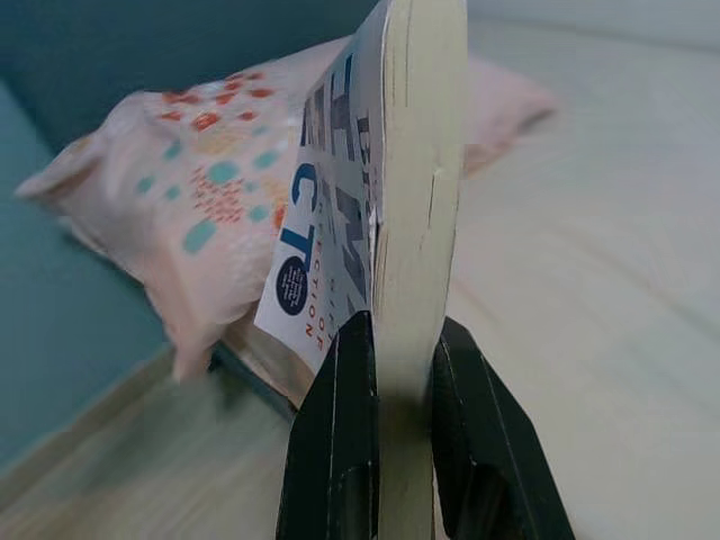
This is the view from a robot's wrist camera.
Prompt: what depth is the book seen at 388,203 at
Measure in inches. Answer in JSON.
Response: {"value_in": 3.1}

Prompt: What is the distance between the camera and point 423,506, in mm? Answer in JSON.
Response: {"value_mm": 93}

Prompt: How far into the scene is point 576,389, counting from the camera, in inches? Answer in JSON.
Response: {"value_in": 16.2}

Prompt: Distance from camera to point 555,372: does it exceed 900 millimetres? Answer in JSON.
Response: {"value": false}

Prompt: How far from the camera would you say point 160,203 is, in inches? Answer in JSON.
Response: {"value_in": 19.9}

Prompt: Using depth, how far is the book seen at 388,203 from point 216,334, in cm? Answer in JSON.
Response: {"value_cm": 46.2}

